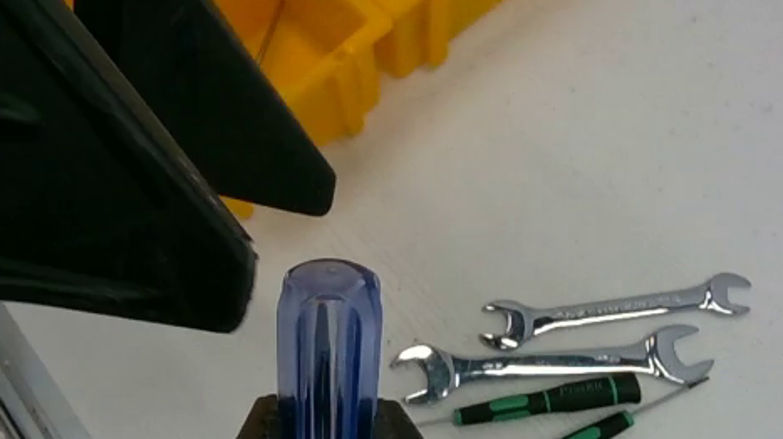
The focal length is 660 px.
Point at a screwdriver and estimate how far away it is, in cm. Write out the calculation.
Location: (604, 391)
Edge pixels: (450, 414), (639, 386)
Apparent span = √((639 - 450)² + (414 - 386)²) = 191 px
Physical span ≈ 10.0 cm
Depth = focal length · physical span / apparent span = 660 · 10.0 / 191 = 34.6 cm
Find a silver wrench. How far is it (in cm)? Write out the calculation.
Location: (525, 322)
Edge pixels: (507, 324), (729, 297)
Apparent span = √((729 - 507)² + (324 - 297)²) = 224 px
Physical span ≈ 12.2 cm
Depth = focal length · physical span / apparent span = 660 · 12.2 / 224 = 35.9 cm
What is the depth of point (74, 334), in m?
0.412
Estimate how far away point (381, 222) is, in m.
0.404
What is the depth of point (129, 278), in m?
0.086
